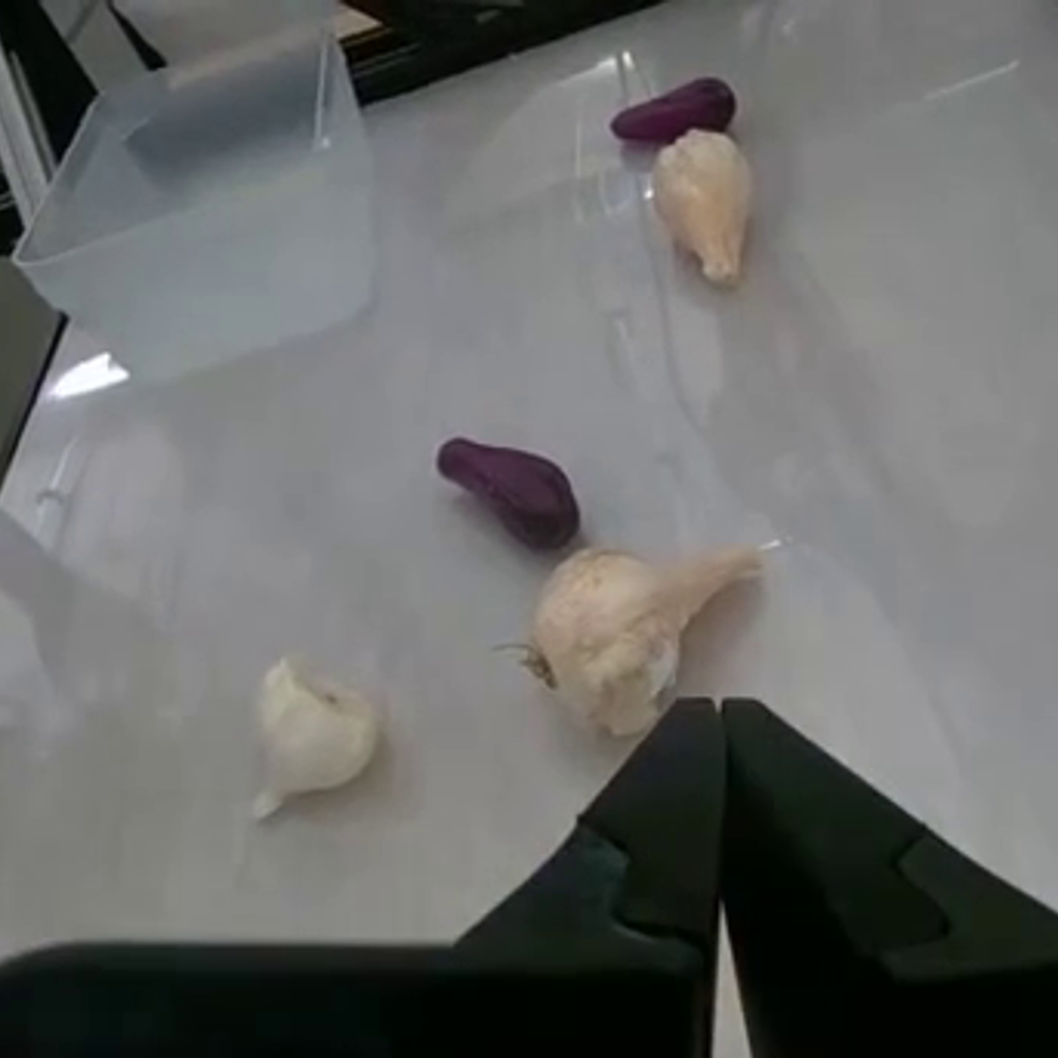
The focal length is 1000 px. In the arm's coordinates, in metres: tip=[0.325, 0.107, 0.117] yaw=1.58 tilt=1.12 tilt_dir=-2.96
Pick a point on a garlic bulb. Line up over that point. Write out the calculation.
Garlic bulb: at (313, 714)
Spot straight below the gripper: (882, 1042)
Error right in the picture: about -0.122 m
Error up in the picture: about 0.076 m
Picture right, in the arm's axes = (cos(yaw), sin(yaw)) = (cos(1.58), sin(1.58)) = (-0.009, 1.000)
Picture up, in the arm's axes = (-sin(yaw), cos(yaw)) = (-1.000, -0.009)
Move = error right * picture right + error up * picture up = -0.122 * (-0.009, 1.000) + 0.076 * (-1.000, -0.009) = (-0.075, -0.123) m
Goal = tip + move = (0.325, 0.107) + (-0.075, -0.123) = (0.250, -0.016) m
Length of the move = sqrt((-0.075)^2 + (-0.123)^2) = 0.144 m
Already lined up (within 0.02 m)? 0.144 >= 0.02, so no
